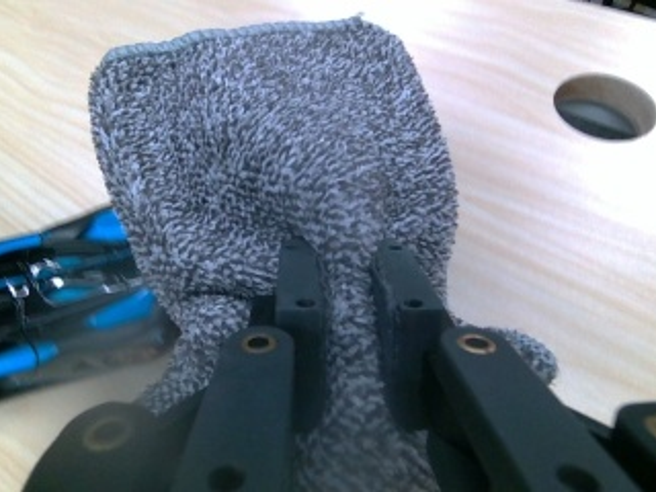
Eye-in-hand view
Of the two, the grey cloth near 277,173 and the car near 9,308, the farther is the car.
